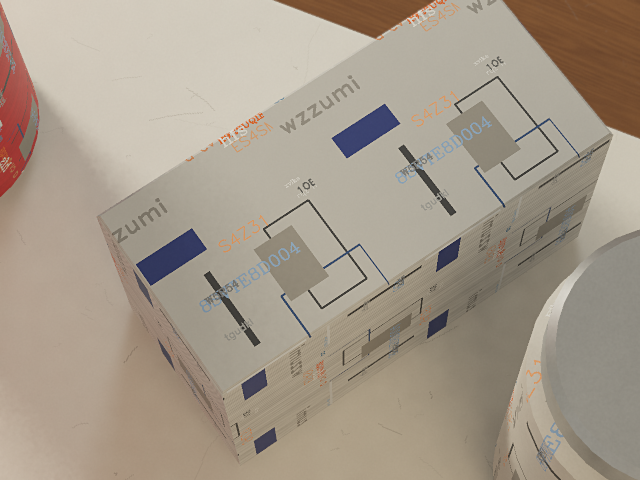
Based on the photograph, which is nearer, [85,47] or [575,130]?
[575,130]

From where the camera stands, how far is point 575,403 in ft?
1.247

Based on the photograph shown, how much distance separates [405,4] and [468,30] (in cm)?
92.6

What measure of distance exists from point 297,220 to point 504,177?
0.178 ft

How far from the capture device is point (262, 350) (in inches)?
17.19

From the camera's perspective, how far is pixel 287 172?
453mm

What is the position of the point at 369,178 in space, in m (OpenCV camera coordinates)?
(0.013, -0.016, 0.452)

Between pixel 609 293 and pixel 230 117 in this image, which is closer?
pixel 609 293

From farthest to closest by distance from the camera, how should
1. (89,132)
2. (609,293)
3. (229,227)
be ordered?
1. (89,132)
2. (229,227)
3. (609,293)

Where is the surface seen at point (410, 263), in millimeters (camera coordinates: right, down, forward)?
(23, 6, 444)

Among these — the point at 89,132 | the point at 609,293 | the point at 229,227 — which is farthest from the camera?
the point at 89,132

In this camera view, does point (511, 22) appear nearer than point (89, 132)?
Yes

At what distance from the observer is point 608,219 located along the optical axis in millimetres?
530

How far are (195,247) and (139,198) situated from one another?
2.0 centimetres

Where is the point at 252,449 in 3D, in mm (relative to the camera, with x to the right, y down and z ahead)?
(-19, 59, 497)

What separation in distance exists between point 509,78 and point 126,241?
0.109m

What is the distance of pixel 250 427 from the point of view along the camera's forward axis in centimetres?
47.6

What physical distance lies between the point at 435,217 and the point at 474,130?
0.086ft

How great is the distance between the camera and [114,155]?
540 millimetres

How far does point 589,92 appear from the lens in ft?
4.441

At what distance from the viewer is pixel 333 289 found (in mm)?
442

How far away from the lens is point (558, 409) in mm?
384

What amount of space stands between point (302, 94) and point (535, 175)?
0.064 metres
